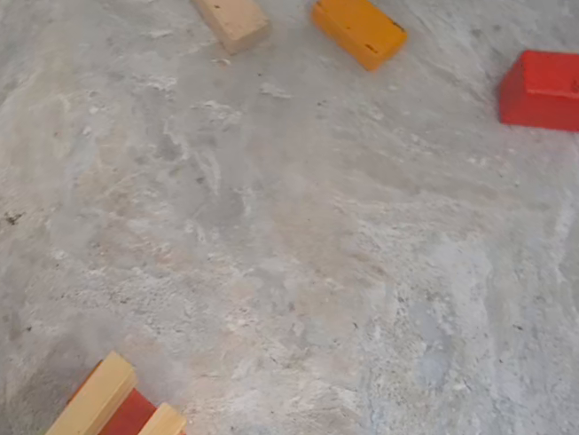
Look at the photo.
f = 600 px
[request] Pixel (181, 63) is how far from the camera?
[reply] It's about 42.2cm away.
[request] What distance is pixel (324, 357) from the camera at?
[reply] I'd say 34.9cm.
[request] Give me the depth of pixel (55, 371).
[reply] The camera is 31.6cm from pixel (55, 371).
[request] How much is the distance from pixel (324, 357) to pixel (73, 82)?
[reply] They're about 24.1cm apart.
